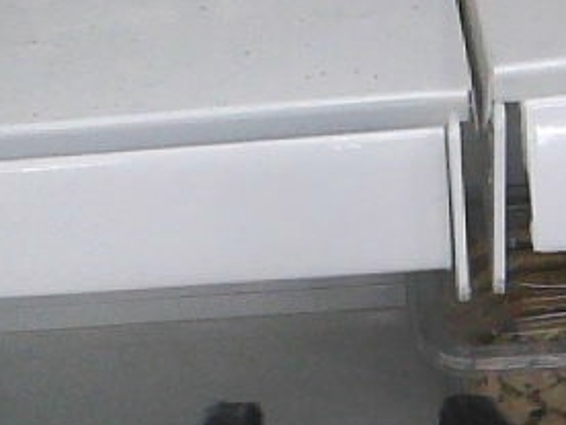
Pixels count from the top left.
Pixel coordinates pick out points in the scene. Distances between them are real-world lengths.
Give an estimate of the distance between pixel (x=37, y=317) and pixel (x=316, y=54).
about 49.1 centimeters

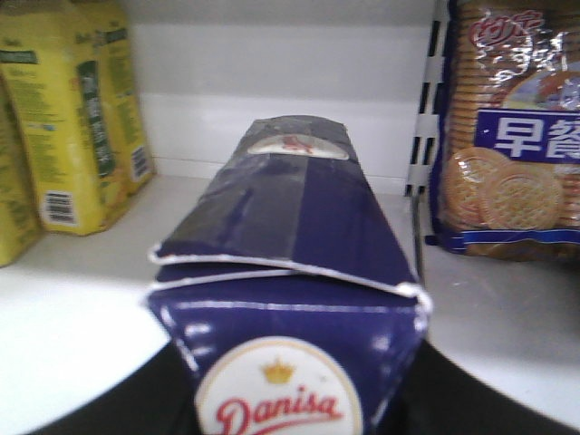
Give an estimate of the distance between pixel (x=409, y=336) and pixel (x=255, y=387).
about 2.4 centimeters

